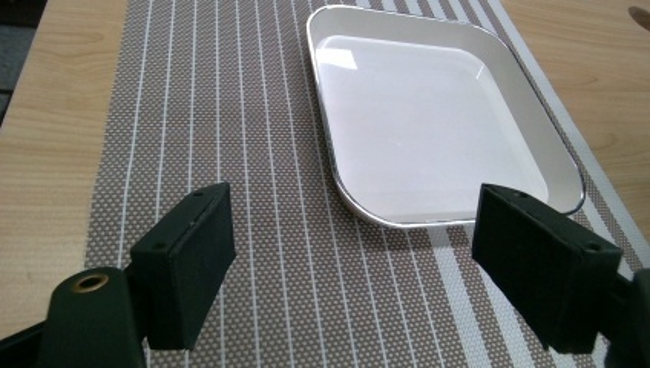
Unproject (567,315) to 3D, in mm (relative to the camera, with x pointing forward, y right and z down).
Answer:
(66, 49, 26)

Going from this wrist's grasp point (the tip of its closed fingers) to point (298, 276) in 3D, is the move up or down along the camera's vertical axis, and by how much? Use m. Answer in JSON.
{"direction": "down", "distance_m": 0.034}

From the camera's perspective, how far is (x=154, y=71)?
175 mm

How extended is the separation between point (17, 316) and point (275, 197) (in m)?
0.103

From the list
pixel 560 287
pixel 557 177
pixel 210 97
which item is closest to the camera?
pixel 560 287

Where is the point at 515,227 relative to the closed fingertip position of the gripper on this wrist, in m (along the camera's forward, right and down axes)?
(-0.034, 0.035, 0.004)

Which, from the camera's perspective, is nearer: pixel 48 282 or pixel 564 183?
pixel 48 282

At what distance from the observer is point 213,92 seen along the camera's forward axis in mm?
178

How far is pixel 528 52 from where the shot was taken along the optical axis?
0.275 metres

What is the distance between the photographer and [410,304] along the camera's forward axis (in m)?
0.151

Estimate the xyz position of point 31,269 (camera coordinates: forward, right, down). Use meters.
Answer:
(0.123, -0.109, 0.032)

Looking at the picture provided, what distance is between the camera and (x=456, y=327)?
0.151m

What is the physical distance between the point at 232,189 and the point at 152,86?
0.072 metres

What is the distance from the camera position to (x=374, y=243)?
0.161 metres

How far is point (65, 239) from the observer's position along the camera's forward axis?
0.426ft

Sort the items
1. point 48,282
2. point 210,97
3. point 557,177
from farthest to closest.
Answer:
point 557,177
point 210,97
point 48,282

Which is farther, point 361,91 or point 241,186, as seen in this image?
point 361,91

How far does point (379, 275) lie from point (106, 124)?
5.77 inches

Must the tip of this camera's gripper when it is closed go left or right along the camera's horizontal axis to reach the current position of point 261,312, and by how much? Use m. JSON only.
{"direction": "left", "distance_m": 0.036}

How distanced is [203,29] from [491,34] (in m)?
0.199

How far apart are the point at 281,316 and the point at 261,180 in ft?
0.208

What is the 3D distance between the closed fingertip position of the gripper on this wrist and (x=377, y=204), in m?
0.058

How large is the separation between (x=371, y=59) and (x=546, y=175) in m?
0.132

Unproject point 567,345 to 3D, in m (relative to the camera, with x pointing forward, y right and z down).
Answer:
(0.068, 0.050, 0.033)

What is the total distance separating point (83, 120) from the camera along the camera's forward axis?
0.155 meters

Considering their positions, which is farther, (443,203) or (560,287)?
(443,203)

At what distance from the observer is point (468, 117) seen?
215 mm
